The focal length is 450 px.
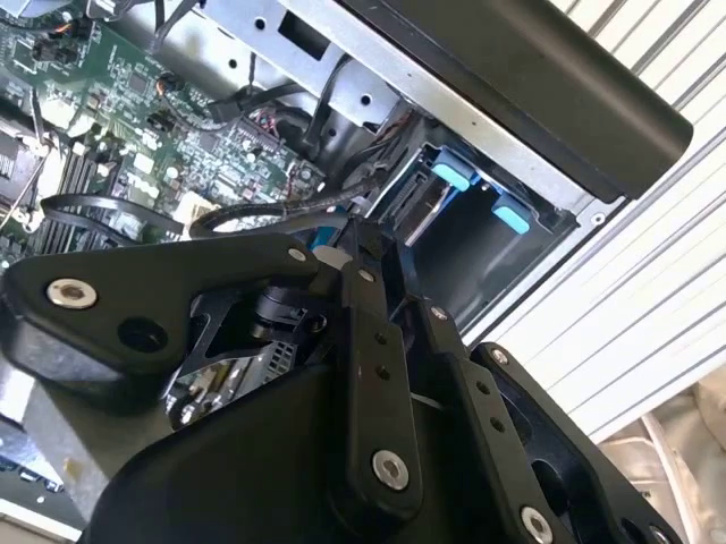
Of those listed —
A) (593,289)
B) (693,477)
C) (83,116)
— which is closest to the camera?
(83,116)

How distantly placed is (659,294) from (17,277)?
0.428m

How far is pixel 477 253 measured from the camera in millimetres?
253

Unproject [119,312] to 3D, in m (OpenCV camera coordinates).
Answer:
(-0.037, 0.006, 0.069)

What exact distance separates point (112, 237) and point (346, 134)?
0.178 m

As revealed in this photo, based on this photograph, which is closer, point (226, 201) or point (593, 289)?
point (226, 201)

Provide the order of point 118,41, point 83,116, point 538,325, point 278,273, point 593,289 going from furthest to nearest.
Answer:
point 538,325, point 593,289, point 83,116, point 118,41, point 278,273

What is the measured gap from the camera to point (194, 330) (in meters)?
0.091

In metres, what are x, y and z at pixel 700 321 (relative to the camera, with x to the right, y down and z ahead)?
(0.290, 0.043, 0.380)

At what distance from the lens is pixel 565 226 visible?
18.3 centimetres

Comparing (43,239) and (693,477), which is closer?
(43,239)

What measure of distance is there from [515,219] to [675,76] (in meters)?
0.211

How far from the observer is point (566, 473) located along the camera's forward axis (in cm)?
9.1

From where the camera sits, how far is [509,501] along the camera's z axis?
6.5cm

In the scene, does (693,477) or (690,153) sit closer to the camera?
(690,153)

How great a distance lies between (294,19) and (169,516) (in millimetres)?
218

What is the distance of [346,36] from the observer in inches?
5.83

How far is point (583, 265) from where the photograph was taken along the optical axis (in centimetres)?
36.6

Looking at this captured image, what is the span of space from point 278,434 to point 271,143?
277 millimetres

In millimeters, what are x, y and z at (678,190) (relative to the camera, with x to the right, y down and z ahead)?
(234, -59, 327)

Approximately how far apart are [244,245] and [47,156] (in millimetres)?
333

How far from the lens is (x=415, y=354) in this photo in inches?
4.42

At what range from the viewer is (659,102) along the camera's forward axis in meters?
0.154
